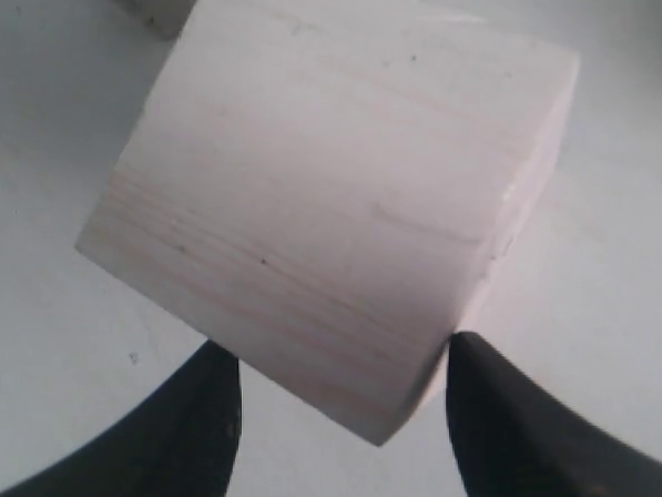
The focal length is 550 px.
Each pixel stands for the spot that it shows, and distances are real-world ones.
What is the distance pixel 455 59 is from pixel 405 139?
0.02m

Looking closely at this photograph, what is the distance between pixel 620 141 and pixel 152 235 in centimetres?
13.4

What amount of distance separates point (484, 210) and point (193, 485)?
0.07 metres

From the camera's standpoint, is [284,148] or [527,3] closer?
[284,148]

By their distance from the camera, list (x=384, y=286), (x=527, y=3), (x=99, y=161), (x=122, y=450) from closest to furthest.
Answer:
(x=122, y=450)
(x=384, y=286)
(x=527, y=3)
(x=99, y=161)

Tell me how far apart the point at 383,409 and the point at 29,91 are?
227 millimetres

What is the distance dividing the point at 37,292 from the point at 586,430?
0.710 feet

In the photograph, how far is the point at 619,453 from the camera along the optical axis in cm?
7.3

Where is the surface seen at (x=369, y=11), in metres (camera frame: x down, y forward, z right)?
(-0.046, 0.104, 0.007)

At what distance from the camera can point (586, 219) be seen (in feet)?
0.53

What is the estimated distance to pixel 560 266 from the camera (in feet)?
0.53

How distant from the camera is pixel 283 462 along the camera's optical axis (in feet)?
0.60

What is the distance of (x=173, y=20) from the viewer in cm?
21.2

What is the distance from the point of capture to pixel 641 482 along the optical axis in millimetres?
66

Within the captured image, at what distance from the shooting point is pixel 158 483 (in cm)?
7.2

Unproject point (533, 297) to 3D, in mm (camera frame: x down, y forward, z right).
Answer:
(15, 164, 60)

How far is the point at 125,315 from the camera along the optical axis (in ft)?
0.70

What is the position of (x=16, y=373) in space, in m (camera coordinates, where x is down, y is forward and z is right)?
(0.050, 0.227, -0.127)

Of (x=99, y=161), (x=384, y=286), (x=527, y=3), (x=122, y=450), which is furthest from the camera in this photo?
(x=99, y=161)

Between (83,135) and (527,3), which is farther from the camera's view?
(83,135)

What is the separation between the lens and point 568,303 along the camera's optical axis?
6.32 inches

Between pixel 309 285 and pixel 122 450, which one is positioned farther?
pixel 309 285
